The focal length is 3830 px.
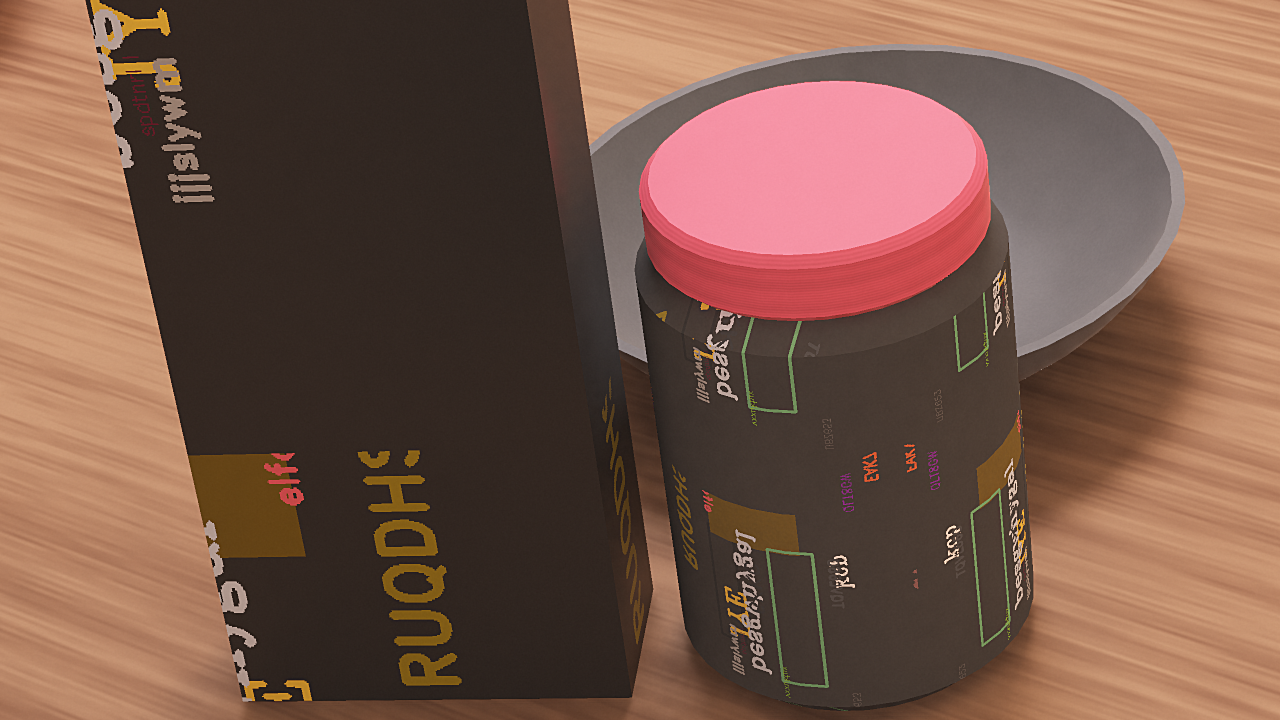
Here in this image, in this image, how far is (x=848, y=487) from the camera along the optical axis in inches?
29.22

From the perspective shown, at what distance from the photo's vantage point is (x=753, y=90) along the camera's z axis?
938mm

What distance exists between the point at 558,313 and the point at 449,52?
0.197 feet

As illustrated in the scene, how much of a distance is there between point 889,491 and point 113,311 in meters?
0.268

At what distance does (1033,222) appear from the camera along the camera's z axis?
91.2 cm

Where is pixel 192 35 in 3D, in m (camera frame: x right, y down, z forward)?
(-0.083, -0.060, 0.714)

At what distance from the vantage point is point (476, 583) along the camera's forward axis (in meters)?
0.780

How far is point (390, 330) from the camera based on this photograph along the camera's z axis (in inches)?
29.39

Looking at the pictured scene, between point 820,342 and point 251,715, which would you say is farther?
point 251,715

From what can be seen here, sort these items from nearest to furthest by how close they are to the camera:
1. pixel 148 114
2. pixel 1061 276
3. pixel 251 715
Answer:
pixel 148 114, pixel 251 715, pixel 1061 276

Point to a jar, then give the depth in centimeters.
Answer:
(836, 393), 73.0 centimeters

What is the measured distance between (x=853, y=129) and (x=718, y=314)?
5.0cm

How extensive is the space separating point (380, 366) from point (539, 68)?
76 mm

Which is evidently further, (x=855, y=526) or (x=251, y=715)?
(x=251, y=715)

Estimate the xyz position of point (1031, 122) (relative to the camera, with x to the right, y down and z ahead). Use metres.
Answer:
(0.094, -0.057, 0.923)

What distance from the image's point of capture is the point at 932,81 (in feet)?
3.070

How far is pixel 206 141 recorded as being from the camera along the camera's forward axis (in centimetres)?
72.7

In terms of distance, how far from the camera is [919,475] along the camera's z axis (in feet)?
2.443
